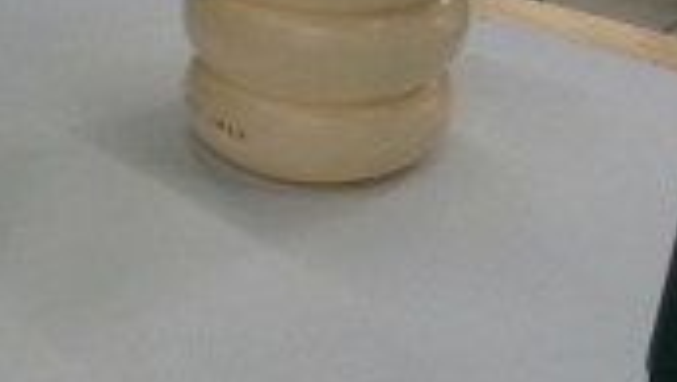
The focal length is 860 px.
is the surface at [257, 281] further away than 0.5 metres from cam
Write 1 for yes and 0 for no. 0
Ranking the surface at [72, 17] and the surface at [612, 328] by distance from the camera, which comes out farther? The surface at [72, 17]
How much farther into the scene does the surface at [525, 1] lie than the surface at [474, 234]? Round it. About 0.25 metres
